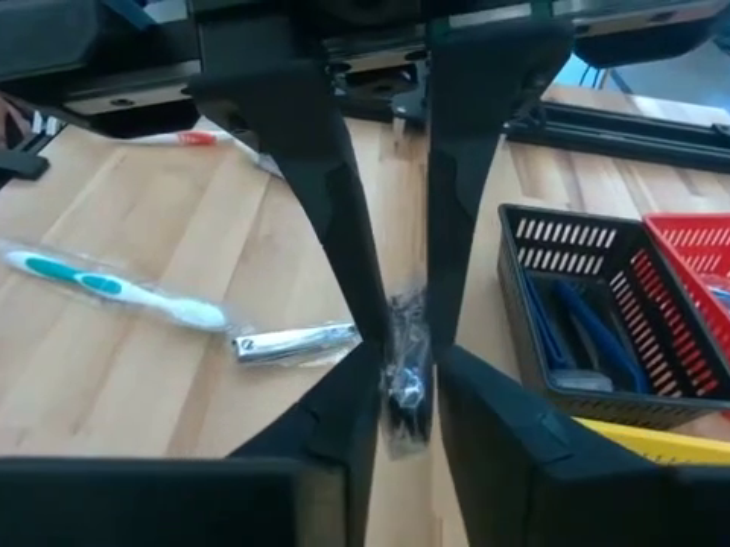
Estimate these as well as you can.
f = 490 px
Prompt: Find the distance between the spot at (342,230) and the camera.
Response: 120 mm

Prompt: I'm trying to figure out if the spot at (409,193) or the spot at (50,438) is closer to the camera. Which?
Response: the spot at (50,438)

Prompt: The spot at (637,163) vs the spot at (231,25), which is nearer the lens?
Response: the spot at (231,25)

Prompt: From where this photo was taken, how far away is the spot at (181,186)?
Response: 409 mm

